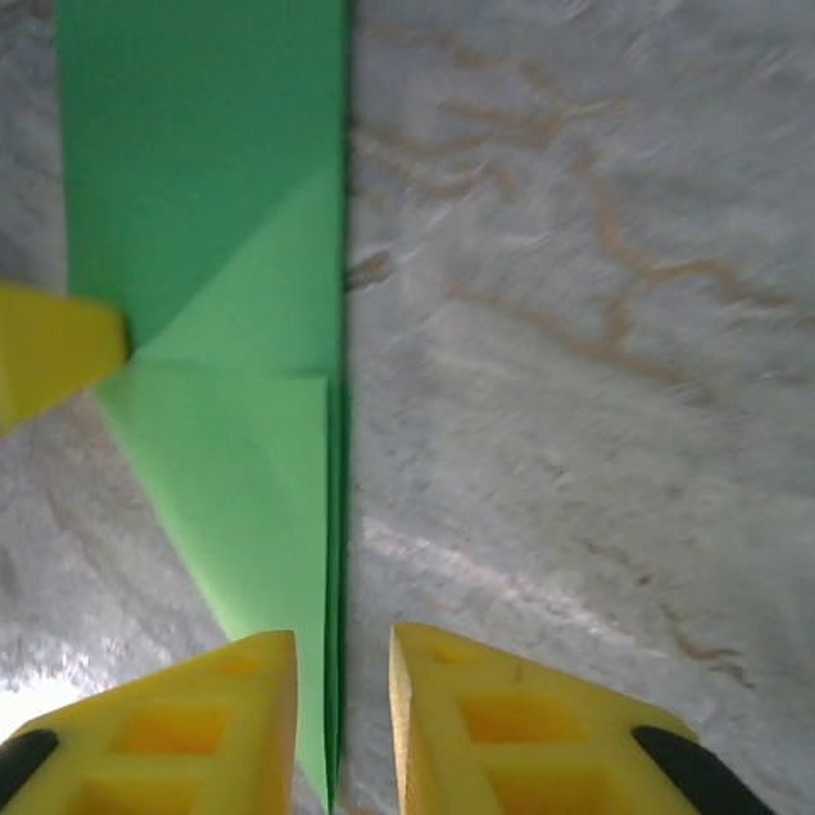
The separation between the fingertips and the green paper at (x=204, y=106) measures 123 millimeters.
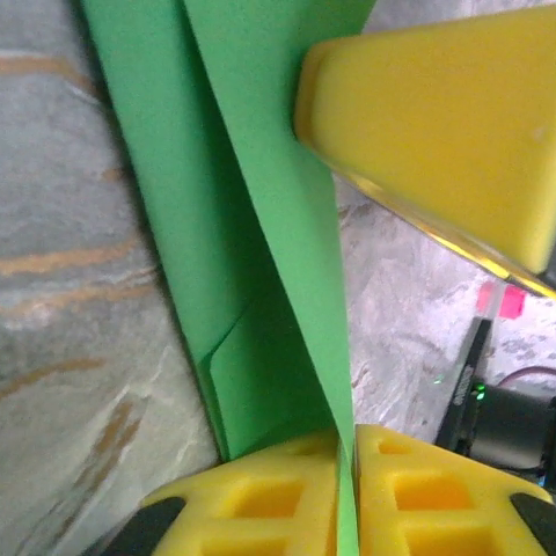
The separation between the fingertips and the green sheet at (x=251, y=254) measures 47 millimeters.
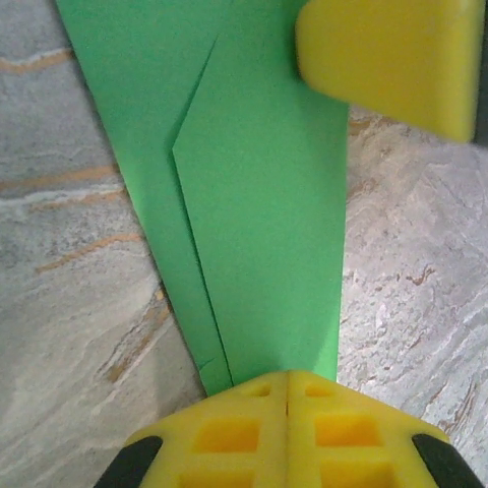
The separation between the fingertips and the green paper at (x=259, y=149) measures 56 millimeters.
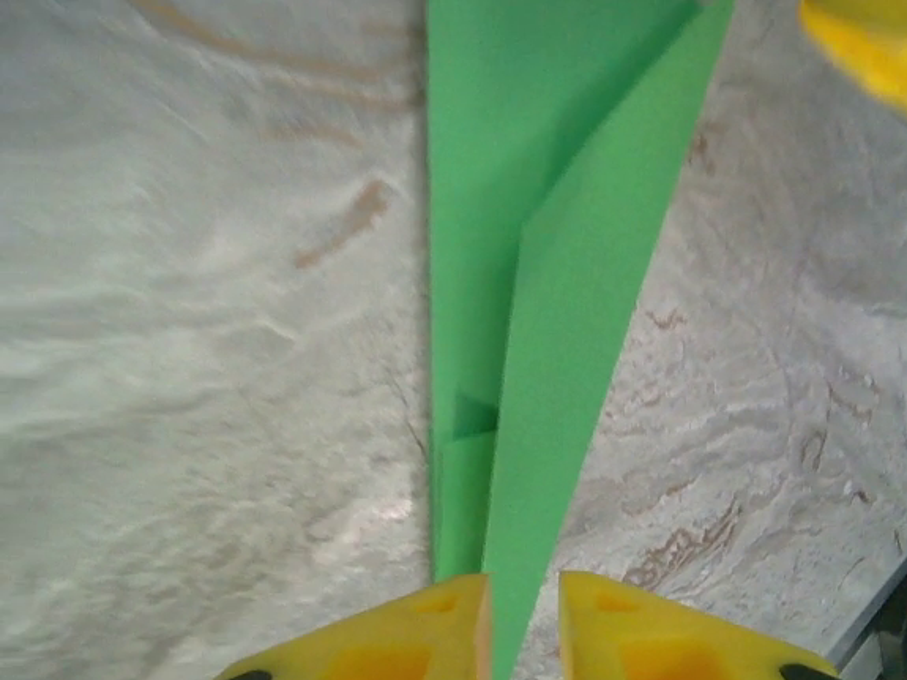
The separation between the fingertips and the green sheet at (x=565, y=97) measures 106 millimeters.
